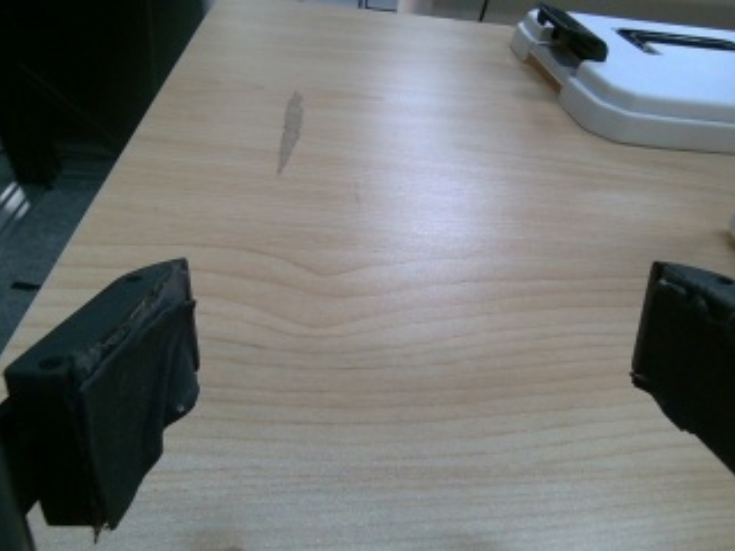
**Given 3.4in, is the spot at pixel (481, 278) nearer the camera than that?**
no

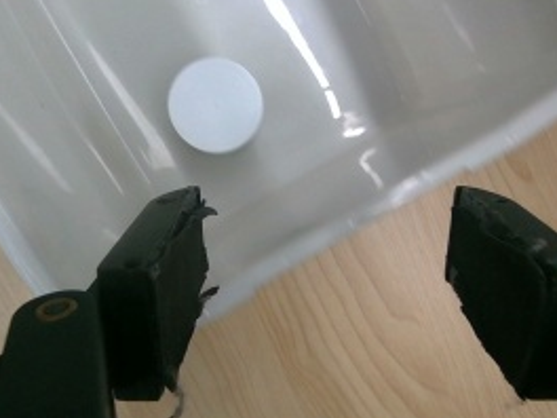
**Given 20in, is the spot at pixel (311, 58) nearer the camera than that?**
yes

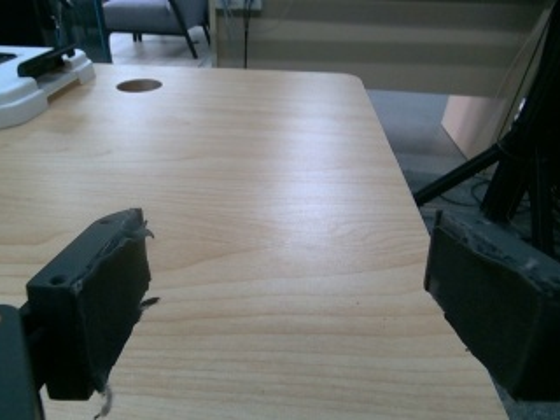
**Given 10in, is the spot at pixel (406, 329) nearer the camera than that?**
yes

